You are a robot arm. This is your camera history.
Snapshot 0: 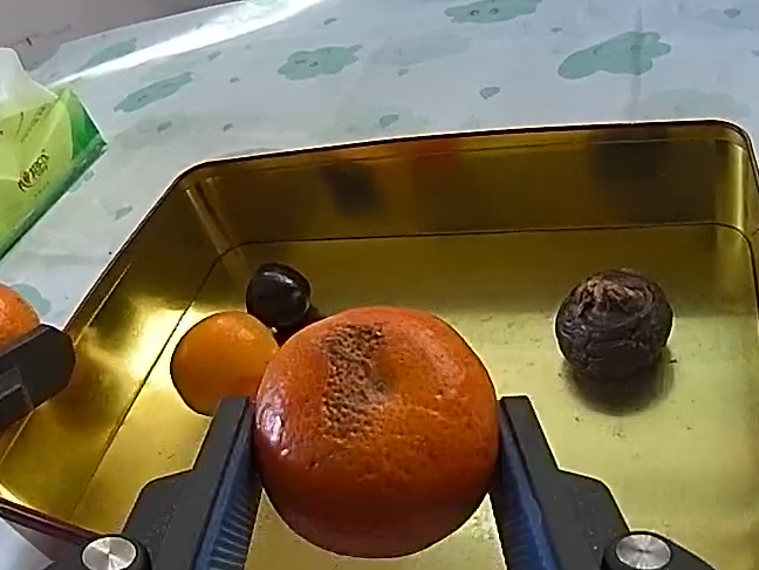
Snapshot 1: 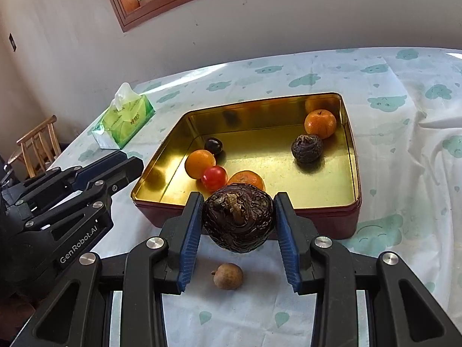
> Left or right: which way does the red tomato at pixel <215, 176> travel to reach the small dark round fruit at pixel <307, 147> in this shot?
Right
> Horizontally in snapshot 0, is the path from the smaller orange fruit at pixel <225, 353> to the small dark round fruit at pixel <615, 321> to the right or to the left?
Right
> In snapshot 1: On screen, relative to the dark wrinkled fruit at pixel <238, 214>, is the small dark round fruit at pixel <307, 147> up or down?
Up
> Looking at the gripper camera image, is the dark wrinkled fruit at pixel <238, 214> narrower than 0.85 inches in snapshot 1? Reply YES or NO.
NO
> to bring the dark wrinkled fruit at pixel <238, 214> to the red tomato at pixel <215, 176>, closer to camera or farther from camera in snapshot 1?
Farther
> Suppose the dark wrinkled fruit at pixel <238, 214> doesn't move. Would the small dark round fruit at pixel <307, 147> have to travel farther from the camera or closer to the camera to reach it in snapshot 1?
Closer
